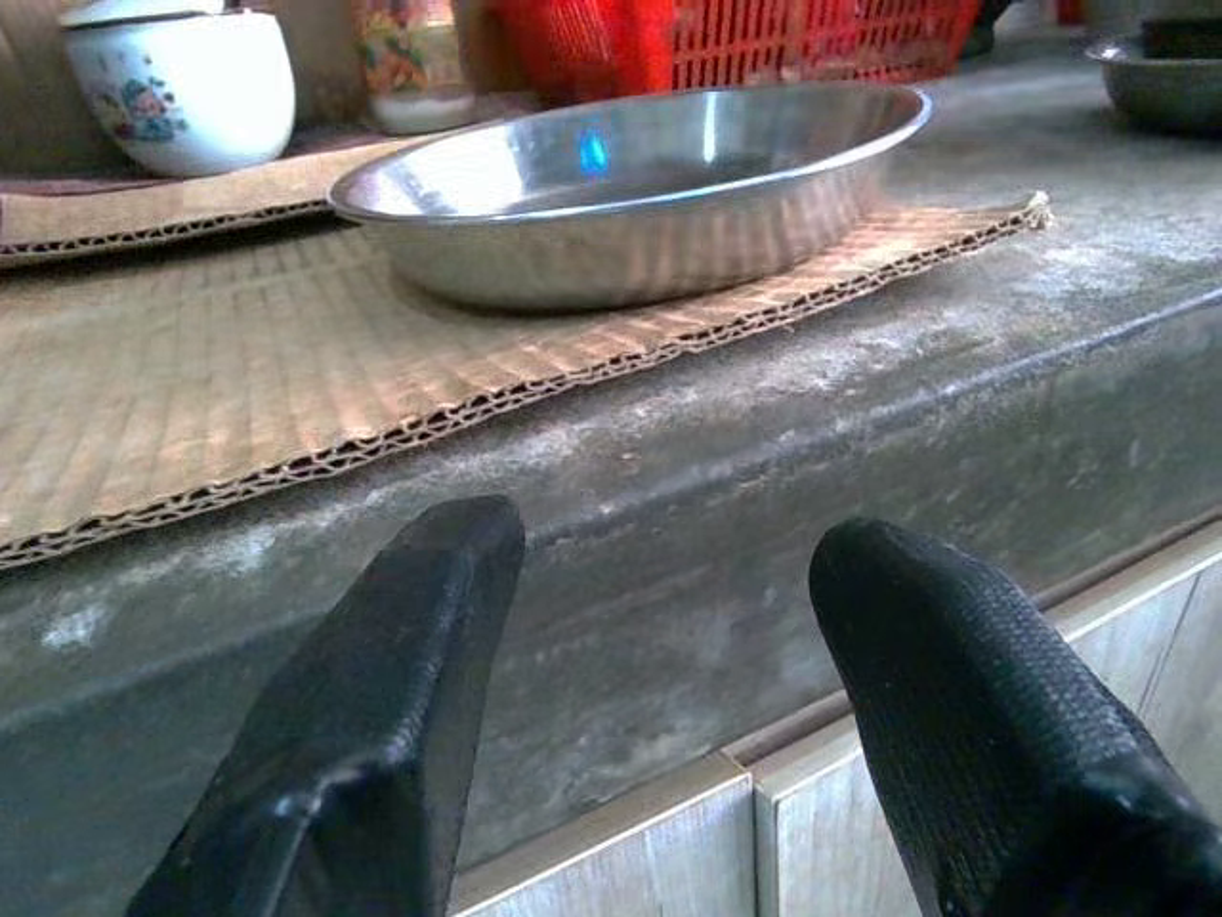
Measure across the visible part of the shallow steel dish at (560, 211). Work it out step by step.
Real size ≈ 12.5 cm
Edge pixels: (379, 239), (887, 161)
Size in pixels = √((887 - 379)² + (239 - 161)²) = 514 px
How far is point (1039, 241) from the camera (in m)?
0.217
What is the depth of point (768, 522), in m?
0.148
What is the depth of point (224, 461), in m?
0.139
